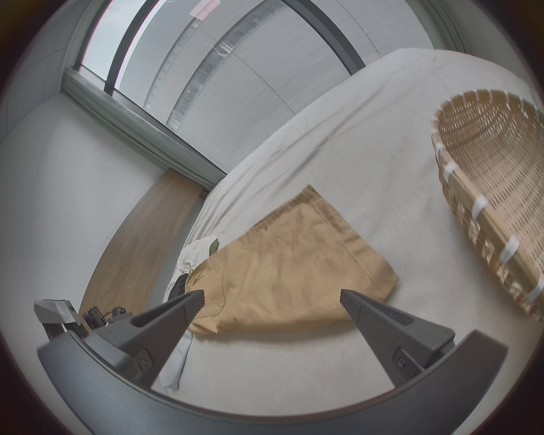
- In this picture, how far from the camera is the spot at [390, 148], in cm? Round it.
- 20 centimetres
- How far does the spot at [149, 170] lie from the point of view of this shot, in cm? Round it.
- 110 centimetres
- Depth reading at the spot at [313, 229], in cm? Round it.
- 23 centimetres
